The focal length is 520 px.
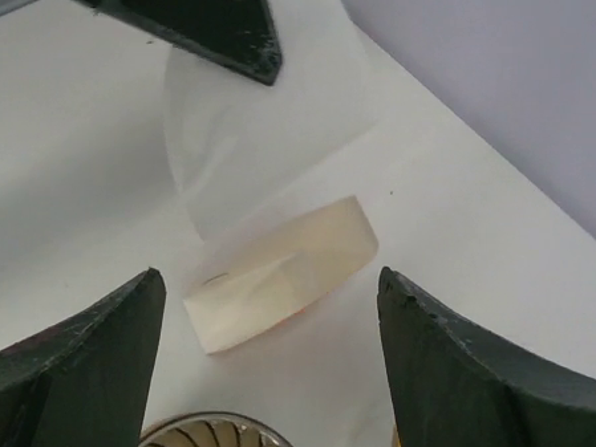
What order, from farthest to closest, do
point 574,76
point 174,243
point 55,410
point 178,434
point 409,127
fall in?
point 409,127 → point 574,76 → point 174,243 → point 178,434 → point 55,410

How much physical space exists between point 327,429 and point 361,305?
12.1cm

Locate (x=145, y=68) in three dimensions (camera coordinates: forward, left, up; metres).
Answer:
(0.568, 0.170, 0.173)

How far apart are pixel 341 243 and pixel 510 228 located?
29.5 cm

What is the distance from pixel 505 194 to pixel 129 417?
594mm

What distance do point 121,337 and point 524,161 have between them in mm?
631

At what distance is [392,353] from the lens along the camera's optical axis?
131mm

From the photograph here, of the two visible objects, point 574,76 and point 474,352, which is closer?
point 474,352

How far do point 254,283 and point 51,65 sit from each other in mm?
317

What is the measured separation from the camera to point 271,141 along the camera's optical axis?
22.3 centimetres

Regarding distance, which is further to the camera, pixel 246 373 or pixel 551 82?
pixel 551 82

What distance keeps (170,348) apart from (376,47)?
46.0cm

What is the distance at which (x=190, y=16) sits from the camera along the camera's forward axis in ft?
0.55

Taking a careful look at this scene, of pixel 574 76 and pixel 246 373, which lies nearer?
pixel 246 373

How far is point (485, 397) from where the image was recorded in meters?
0.07

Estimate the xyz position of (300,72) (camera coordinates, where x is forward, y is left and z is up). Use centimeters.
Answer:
(21.0, -0.1, 6.2)

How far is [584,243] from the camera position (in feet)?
2.06

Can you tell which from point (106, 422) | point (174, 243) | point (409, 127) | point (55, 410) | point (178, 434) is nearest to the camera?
point (55, 410)

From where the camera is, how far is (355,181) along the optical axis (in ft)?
1.90

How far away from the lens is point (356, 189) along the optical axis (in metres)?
0.57

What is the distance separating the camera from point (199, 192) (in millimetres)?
231

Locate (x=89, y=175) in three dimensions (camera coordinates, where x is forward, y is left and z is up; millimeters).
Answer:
(500, 203, 47)

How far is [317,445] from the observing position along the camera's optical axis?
45.3 cm
